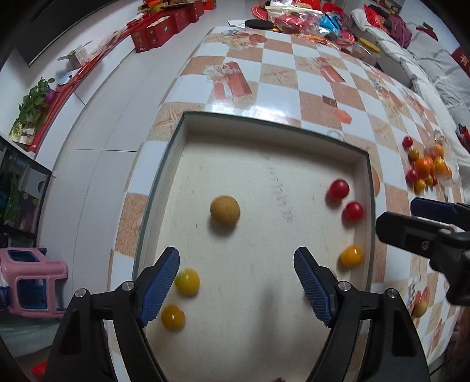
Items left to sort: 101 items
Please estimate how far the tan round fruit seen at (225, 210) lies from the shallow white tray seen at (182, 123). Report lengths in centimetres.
10.0 centimeters.

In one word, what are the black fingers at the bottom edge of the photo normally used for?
Gripping

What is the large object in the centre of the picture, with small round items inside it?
It is a shallow white tray.

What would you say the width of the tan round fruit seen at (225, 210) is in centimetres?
2.6 centimeters.

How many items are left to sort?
There are 101 items left to sort.

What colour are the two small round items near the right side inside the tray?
They are dark red.

